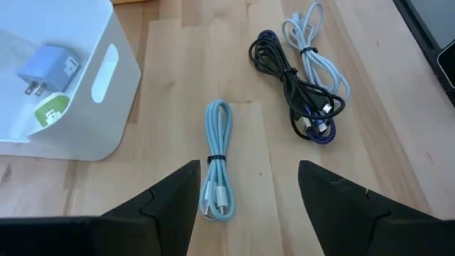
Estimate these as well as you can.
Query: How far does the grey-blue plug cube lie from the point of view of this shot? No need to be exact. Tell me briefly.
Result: That's 0.24 metres.
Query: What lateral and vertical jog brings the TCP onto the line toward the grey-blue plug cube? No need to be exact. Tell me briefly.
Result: The move is 0.20 metres to the left and 0.04 metres up.
